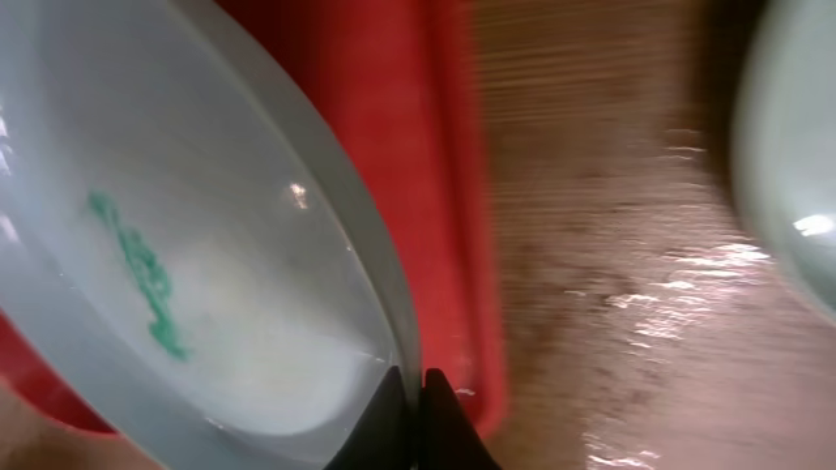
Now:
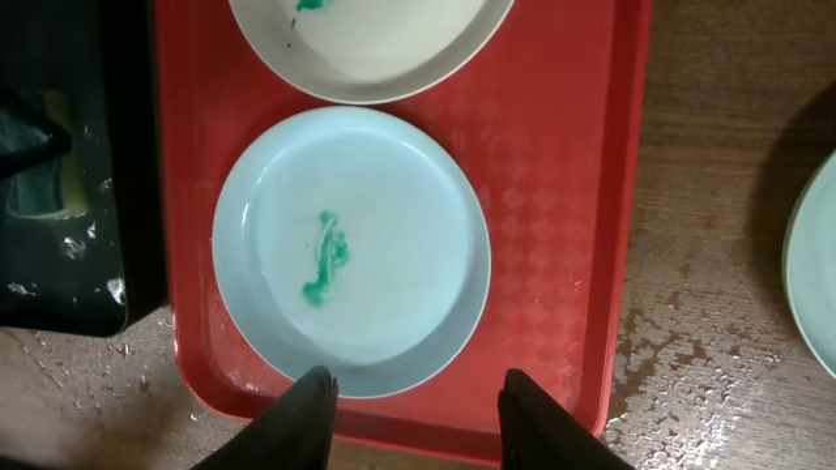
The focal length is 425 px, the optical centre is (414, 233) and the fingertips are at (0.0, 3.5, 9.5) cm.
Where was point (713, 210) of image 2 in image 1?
[625, 67]
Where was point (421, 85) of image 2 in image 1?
out of view
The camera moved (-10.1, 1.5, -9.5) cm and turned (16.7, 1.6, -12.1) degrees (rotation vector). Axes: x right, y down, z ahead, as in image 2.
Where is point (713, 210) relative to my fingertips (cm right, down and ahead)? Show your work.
Match in image 1: (625, 67)
Lens distortion: small
Corrected for the turn = (625, 67) rotated by (-16.7, -1.6, 12.1) degrees = (616, 241)
Disparity in x = 616 - 713 = -97 px
Pixels from centre = 616 - 414 = 202 px
Depth = (focal length * move right - pixels from centre * move ahead) / disparity = (425 * (-10.1) - 202 * (-9.5)) / (-97) = (-4292.5 - (-1919)) / (-97) = -2373.5 / (-97) = 24.5 cm
Right of the camera ≈ 17.5 cm
Down from the camera ≈ -1.3 cm
Offset = (right, down, depth) - fingertips = (17.5, -1.3, 24.5) - (0.0, 3.5, 9.5) = (17.5, -4.8, 15.0) cm
Between the fingers? no
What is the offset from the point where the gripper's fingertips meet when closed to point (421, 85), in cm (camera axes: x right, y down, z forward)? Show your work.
Match in image 1: out of view, so can't triangulate
Depth ≈ 25.3 cm
Right of the camera = (x - centre x) * depth / focal length = (421 - 414) * 25.3 / 425 = 0.4 cm
Down from the camera = (y - centre y) * depth / focal length = (85 - 233) * 25.3 / 425 = -8.8 cm
Offset = (right, down, depth) - fingertips = (0.4, -8.8, 25.3) - (0.0, 3.5, 9.5) = (0.4, -12.3, 15.8) cm
Between the fingers? no
